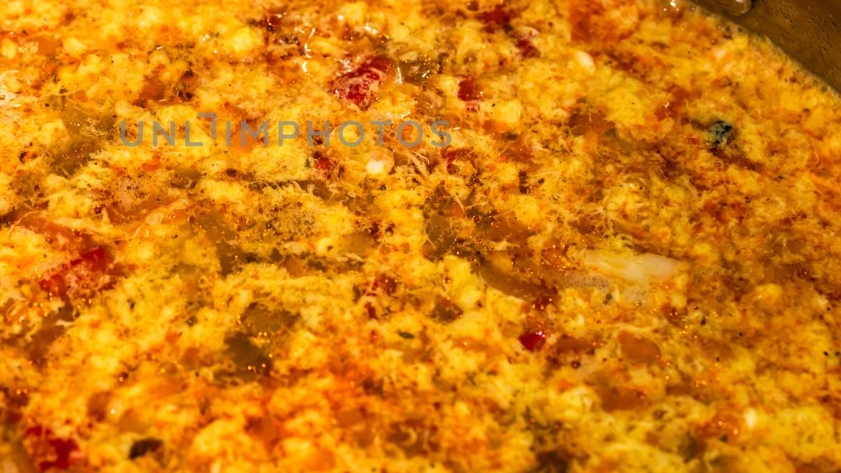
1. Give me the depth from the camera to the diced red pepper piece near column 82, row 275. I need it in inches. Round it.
12 in
